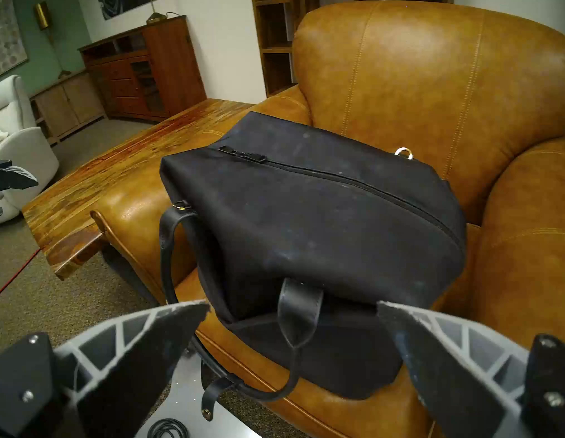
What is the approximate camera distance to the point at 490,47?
0.501 metres

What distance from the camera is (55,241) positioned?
786 millimetres

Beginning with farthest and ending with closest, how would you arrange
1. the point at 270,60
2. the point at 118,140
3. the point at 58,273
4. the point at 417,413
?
1. the point at 118,140
2. the point at 270,60
3. the point at 58,273
4. the point at 417,413

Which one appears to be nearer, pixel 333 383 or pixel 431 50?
pixel 333 383

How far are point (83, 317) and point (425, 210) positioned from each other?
4.681ft

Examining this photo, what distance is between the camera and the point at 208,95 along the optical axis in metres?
2.639

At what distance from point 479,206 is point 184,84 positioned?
2.580 metres

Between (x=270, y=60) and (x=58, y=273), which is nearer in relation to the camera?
(x=58, y=273)

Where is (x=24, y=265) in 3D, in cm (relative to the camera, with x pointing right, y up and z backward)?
(-164.0, -27.9, -146.5)

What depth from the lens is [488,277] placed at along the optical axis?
382mm

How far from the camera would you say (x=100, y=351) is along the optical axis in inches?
2.46

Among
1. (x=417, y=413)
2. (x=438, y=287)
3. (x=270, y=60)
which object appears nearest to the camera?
(x=438, y=287)

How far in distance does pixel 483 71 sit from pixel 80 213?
1238 millimetres

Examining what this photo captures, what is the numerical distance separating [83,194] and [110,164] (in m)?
0.213

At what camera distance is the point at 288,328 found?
0.227 metres

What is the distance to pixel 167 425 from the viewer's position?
0.692 m

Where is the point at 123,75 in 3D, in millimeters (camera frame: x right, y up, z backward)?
(-1607, 1452, -2555)

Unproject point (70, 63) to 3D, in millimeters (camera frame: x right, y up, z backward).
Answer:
(-2777, 2049, -3069)

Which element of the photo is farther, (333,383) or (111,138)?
(111,138)

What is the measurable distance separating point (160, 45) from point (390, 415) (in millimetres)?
2744

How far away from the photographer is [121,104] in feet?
9.556

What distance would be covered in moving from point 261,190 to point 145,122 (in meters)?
3.280

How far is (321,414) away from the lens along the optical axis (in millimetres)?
371
